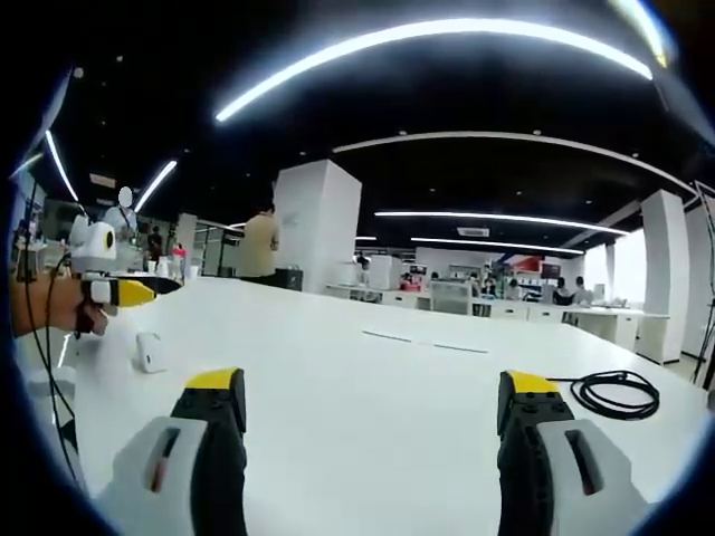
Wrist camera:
What's the distance between point [299, 122] and point [435, 251]? In feet, please. Reply in plain English.
Answer: Straight line: 13.4ft.
Estimate how far point [552, 367] lies from point [289, 182] in the physical scene. In feet, please. Reply in plain English.
Answer: About 12.5ft apart.
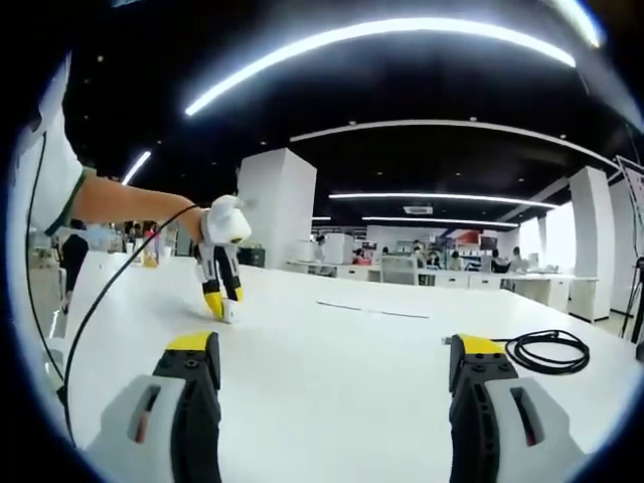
What's the distance between point [322, 225] and point [396, 195]? In feet, please. Reply in plain English.
Answer: Straight line: 6.6ft.
Estimate how far point [339, 209] lies from point [346, 204] in the physical scene. In feet, please. Reply in plain English.
Answer: About 0.8ft apart.
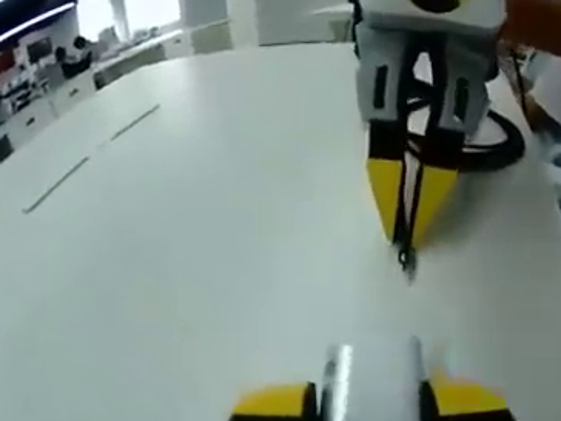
What's the distance between point [273, 332] and point [316, 39]? In feet, please. Reply in plain English.
Answer: Straight line: 16.5ft.
Estimate how far point [247, 156] lies from point [461, 350] in the physical scene. In feet, please. Reply in plain English.
Answer: About 0.8ft apart.
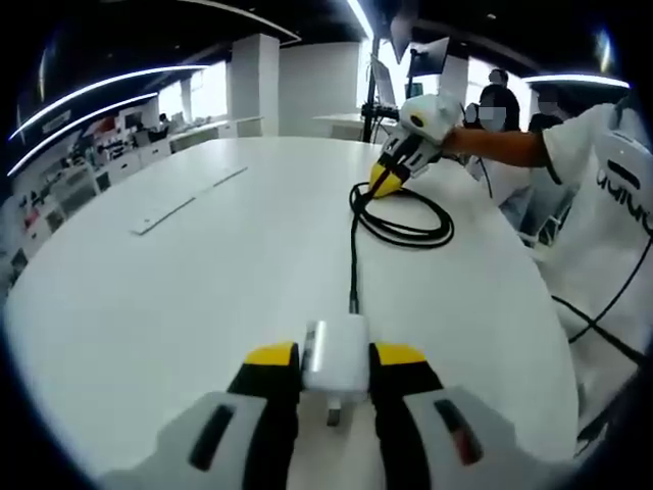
What's the distance between point [301, 95] and point [196, 202]? In feet, please. Reply in plain English.
Answer: Straight line: 16.2ft.
Estimate how far point [306, 104] lies from point [283, 301] in the physical scene. In feet, please. Reply in plain English.
Answer: About 16.6ft apart.
